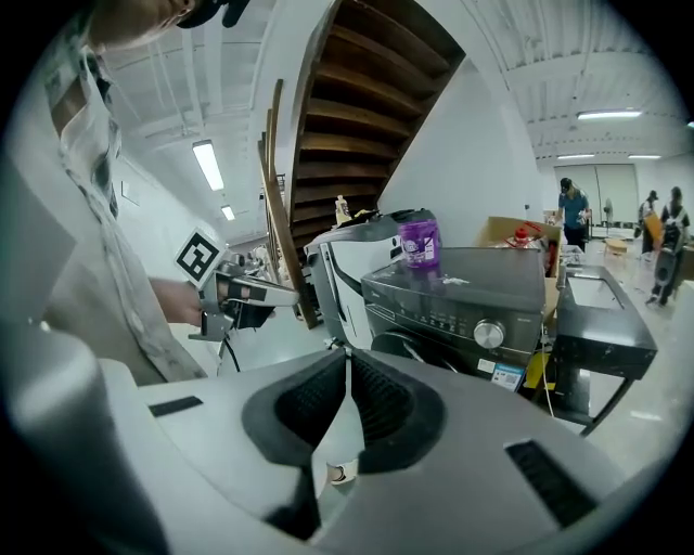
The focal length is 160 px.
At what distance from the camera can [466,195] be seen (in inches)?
52.10

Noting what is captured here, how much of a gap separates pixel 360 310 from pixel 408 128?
1996mm

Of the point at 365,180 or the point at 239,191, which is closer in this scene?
the point at 365,180

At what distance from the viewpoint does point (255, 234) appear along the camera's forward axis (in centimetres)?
423.8

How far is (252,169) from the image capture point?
2.48 meters

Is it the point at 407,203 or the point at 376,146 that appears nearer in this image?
the point at 376,146

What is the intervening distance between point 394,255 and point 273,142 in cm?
159.6

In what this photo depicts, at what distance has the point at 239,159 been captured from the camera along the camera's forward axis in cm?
205.0

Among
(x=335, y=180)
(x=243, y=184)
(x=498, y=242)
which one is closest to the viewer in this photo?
(x=498, y=242)

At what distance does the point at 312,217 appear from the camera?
78.86 inches

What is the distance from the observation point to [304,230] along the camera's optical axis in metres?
2.09

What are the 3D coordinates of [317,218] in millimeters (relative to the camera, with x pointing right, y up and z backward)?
(-427, 714, -2125)

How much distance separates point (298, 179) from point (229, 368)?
85.81 inches

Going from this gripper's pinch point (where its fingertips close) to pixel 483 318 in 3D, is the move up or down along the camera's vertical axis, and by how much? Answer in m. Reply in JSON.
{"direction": "down", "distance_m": 0.051}

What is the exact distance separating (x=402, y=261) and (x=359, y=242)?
268 mm

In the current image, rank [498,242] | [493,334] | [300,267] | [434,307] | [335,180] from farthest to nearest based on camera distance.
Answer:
[300,267] > [335,180] > [498,242] > [434,307] > [493,334]

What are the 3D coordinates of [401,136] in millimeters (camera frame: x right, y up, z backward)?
(586, 1497, -1454)

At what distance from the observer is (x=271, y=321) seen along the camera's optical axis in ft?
8.23

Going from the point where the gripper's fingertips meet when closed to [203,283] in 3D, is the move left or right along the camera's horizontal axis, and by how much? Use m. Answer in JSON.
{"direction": "left", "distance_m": 0.191}

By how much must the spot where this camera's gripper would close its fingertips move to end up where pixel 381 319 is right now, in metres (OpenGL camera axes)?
(0.136, -0.138, -0.521)

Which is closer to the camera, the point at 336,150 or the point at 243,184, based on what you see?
the point at 336,150

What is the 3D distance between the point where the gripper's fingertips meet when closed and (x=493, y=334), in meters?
0.35

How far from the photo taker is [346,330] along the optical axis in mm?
1188

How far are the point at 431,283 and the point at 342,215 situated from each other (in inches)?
35.97

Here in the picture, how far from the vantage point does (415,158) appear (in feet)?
5.17

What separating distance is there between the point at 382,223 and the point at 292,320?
2.09m

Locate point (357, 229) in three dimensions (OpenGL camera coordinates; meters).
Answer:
(0.050, 0.248, -0.943)
